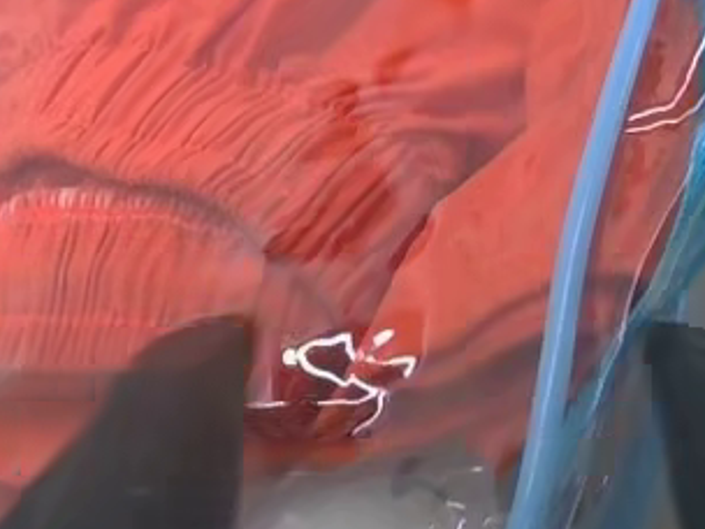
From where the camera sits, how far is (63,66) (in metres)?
0.14

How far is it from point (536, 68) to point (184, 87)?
49 millimetres

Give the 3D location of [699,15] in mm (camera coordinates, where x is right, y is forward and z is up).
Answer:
(43, 113, 31)

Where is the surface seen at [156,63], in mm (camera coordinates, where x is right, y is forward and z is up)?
(-28, 133, 29)

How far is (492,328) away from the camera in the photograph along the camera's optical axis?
0.10 meters

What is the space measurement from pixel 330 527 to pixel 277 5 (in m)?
0.07

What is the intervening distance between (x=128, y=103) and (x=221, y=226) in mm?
25

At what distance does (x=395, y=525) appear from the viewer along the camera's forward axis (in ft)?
0.36

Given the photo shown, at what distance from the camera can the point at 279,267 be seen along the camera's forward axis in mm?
114

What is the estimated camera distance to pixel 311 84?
0.13 metres

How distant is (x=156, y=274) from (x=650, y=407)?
2.48 inches

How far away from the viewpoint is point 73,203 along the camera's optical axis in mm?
127

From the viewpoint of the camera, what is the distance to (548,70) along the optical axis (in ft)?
0.37

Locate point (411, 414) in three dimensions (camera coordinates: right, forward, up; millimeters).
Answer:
(7, 106, -17)

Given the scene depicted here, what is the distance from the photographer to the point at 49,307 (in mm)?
122

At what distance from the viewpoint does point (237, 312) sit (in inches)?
4.30

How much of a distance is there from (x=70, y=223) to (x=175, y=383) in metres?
0.05

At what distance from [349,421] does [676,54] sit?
0.06 metres
